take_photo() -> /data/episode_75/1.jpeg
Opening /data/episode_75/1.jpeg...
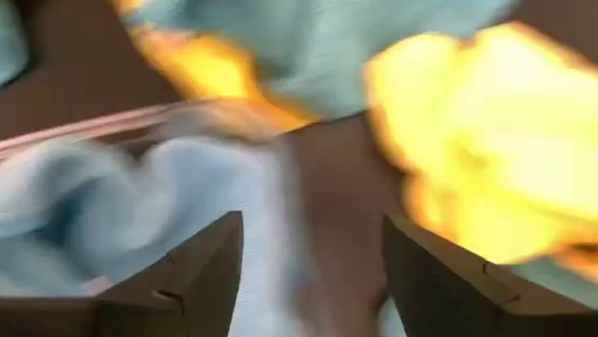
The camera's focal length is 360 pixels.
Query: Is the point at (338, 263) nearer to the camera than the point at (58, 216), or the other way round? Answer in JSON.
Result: {"estimate": "point at (58, 216)"}
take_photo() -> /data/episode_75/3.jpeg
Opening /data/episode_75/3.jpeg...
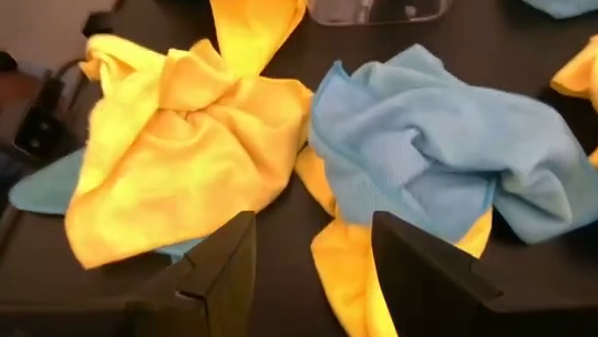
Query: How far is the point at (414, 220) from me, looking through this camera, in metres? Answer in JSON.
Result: {"estimate_m": 0.235}
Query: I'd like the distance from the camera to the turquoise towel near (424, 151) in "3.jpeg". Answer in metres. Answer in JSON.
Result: {"estimate_m": 0.258}
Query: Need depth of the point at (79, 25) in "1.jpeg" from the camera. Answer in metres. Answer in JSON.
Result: {"estimate_m": 0.227}
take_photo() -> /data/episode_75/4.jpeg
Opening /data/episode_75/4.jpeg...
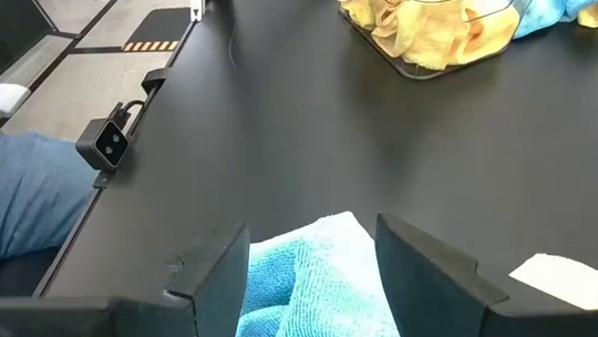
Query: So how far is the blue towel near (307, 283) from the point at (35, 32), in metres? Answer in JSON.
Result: {"estimate_m": 2.834}
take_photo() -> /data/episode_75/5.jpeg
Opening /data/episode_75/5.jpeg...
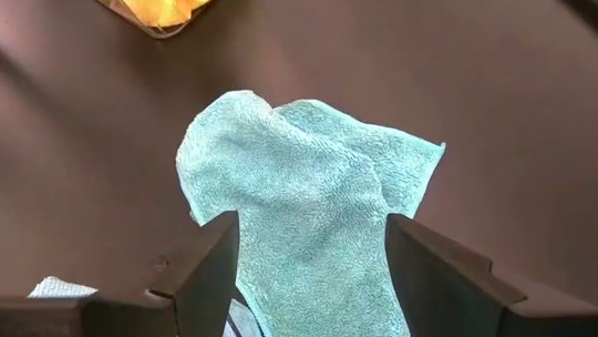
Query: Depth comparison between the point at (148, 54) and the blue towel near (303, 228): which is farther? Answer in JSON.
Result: {"estimate": "point at (148, 54)"}
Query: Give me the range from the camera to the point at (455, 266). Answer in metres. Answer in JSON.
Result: {"estimate_m": 0.073}
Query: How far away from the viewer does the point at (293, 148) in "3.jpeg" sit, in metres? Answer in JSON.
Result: {"estimate_m": 0.309}
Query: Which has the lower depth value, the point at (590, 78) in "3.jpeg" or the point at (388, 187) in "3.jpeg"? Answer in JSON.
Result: {"estimate": "point at (388, 187) in \"3.jpeg\""}
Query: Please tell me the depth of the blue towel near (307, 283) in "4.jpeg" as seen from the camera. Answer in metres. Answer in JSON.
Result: {"estimate_m": 0.164}
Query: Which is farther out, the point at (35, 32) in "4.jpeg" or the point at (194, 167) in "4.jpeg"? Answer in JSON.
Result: {"estimate": "point at (35, 32) in \"4.jpeg\""}
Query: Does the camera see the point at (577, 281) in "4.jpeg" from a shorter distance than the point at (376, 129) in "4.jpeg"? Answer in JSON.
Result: {"estimate": true}
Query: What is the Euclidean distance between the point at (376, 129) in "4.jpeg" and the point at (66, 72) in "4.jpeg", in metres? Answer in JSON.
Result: {"estimate_m": 2.280}
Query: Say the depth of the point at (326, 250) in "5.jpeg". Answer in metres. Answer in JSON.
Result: {"estimate_m": 0.279}
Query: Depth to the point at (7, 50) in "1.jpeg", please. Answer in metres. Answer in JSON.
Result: {"estimate_m": 0.217}
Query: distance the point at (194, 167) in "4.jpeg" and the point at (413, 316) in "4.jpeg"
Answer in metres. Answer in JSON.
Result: {"estimate_m": 0.352}
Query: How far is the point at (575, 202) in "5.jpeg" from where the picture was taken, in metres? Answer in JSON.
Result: {"estimate_m": 0.276}
